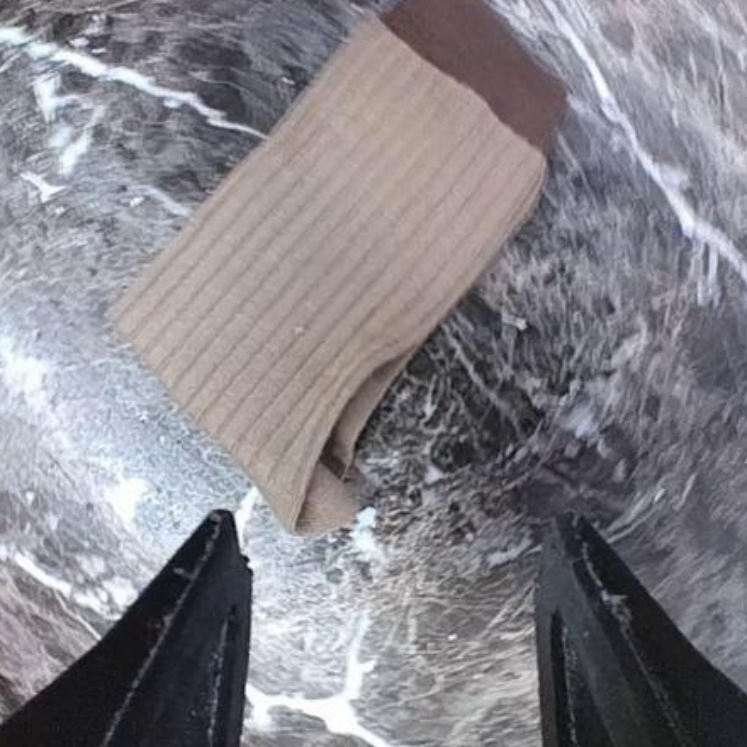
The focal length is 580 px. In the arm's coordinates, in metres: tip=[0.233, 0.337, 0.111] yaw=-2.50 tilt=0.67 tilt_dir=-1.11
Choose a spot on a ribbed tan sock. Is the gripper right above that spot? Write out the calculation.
Ribbed tan sock: at (286, 308)
Spot straight below the gripper: (350, 456)
Offset right in the picture ≈ -0.020 m
Offset up in the picture ≈ 0.045 m
Picture right, in the arm's axes = (cos(yaw), sin(yaw)) = (cos(-2.50), sin(-2.50)) = (-0.801, -0.598)
Picture up, in the arm's axes = (-sin(yaw), cos(yaw)) = (0.598, -0.801)
Move = offset right * picture right + offset up * picture up = -0.020 * (-0.801, -0.598) + 0.045 * (0.598, -0.801) = (0.043, -0.024) m
New position = tip + move = (0.233, 0.337) + (0.043, -0.024) = (0.276, 0.313) m
Distance to move = sqrt(0.043^2 + (-0.024)^2) = 0.049 m
Lined up (within 0.02 m)? 0.049 >= 0.02, so no
